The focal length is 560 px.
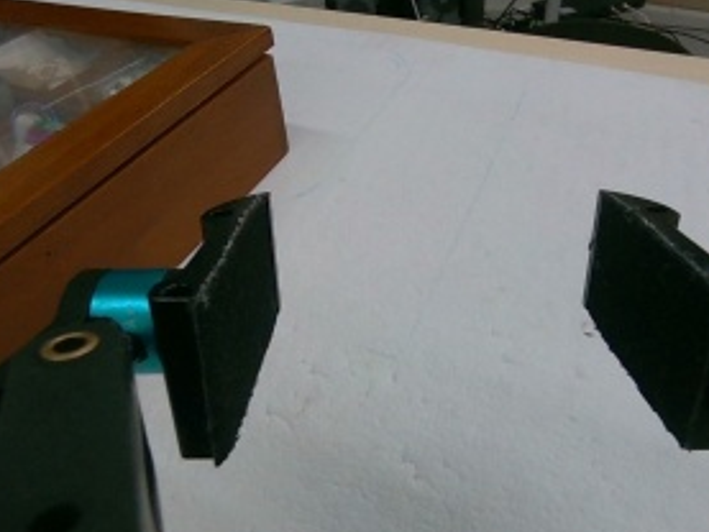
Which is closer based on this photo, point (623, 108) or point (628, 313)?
point (628, 313)

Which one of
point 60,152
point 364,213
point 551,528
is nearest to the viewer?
point 551,528

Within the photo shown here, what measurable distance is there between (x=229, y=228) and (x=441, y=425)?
0.108m

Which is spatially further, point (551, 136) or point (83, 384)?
point (551, 136)

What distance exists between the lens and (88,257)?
0.612 ft

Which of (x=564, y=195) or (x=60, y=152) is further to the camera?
(x=564, y=195)

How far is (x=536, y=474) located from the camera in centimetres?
15.7

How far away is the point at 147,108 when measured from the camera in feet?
0.644

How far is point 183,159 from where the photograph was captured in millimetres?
214

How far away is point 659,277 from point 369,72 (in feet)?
0.978

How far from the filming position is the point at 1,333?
0.166 metres

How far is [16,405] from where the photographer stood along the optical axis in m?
0.063

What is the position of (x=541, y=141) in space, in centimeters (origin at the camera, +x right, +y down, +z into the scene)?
(9.7, -6.5, 28.3)

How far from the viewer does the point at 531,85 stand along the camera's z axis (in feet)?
1.074

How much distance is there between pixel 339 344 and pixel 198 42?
141 mm

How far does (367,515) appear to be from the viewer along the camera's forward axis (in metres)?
0.154

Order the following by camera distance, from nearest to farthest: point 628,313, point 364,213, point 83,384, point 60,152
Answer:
point 83,384 → point 628,313 → point 60,152 → point 364,213

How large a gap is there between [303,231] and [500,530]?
143mm

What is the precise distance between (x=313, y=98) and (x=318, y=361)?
19.1cm

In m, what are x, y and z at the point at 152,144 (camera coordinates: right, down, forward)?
(-0.071, -0.043, 0.199)

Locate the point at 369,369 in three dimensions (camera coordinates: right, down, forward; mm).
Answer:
(6, 35, 189)

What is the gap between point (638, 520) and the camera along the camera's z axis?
145 millimetres

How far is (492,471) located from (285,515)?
0.197ft
